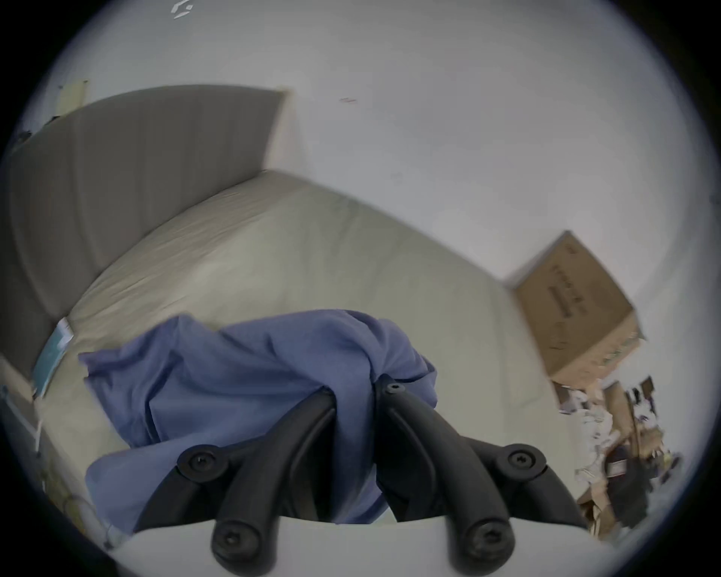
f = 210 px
Input: Is pixel x=300, y=184 or pixel x=514, y=275 the nearer one?
Output: pixel x=300, y=184
Input: Tell me the distance between the camera and pixel x=371, y=162. (in metres) Just the number.
Output: 0.800
Input: What is the depth value of pixel x=403, y=227 (metres)? Just the number.
Output: 0.942
